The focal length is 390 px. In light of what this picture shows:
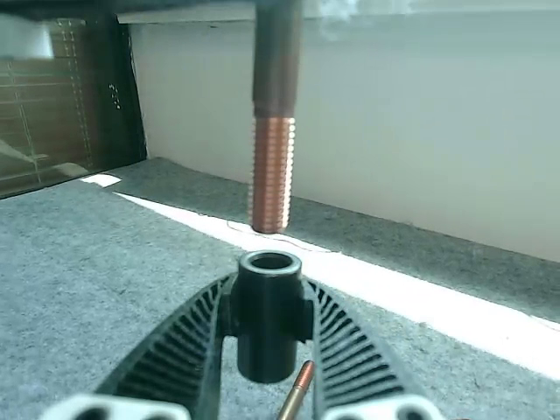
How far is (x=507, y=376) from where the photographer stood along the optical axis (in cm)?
28.2

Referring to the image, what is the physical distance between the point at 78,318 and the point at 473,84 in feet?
1.445

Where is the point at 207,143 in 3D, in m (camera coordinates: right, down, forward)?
(-0.141, -0.115, 0.674)

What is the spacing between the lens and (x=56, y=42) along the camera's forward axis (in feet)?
2.027

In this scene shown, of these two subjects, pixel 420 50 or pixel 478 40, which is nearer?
pixel 478 40

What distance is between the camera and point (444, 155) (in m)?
0.451

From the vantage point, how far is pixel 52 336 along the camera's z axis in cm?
32.5

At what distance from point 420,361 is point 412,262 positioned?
0.145m

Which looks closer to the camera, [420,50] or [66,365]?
[66,365]

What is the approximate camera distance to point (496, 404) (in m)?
0.260

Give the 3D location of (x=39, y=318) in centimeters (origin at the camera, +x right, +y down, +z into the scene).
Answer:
(-21.9, 9.5, 34.5)

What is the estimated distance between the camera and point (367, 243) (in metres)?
0.460

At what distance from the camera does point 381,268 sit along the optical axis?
413 millimetres

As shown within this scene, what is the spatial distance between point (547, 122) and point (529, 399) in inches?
10.20

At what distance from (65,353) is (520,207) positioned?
0.451 metres

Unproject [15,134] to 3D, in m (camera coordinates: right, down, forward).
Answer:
(-0.425, -0.118, 0.611)

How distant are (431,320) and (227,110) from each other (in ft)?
1.439

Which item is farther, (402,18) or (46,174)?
(46,174)

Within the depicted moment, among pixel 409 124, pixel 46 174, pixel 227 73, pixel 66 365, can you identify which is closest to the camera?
pixel 66 365

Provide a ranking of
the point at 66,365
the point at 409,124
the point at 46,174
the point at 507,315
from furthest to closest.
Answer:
the point at 46,174 > the point at 409,124 > the point at 507,315 > the point at 66,365

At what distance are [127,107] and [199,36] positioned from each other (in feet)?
0.723

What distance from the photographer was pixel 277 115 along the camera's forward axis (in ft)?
0.274

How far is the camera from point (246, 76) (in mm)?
577
